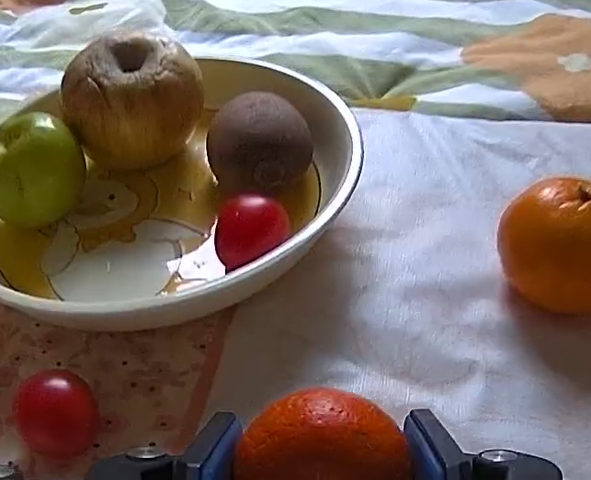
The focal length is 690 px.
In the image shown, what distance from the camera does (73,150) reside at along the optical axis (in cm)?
30.2

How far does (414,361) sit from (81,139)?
0.616ft

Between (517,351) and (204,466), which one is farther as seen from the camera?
(517,351)

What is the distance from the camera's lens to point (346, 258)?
0.298 metres

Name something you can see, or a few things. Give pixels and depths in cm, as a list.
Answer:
- bowl (338,185): 29.8 cm

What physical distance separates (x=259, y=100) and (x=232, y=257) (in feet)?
0.288

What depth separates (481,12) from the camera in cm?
92.4

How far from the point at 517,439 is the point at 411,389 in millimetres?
43

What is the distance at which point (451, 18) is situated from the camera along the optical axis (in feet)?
2.988

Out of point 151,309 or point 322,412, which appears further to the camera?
point 151,309

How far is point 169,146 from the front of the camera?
1.079ft

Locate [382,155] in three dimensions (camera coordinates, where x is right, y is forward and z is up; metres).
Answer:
(0.045, 0.354, 0.044)

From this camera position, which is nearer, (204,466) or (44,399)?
(204,466)

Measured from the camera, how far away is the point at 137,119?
12.21 inches

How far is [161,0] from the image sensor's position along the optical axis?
3.186 ft

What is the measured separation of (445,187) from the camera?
332mm

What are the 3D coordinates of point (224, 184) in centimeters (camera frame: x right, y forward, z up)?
(-3.3, 31.3, 2.6)

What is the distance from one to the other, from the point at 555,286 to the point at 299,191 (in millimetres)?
124
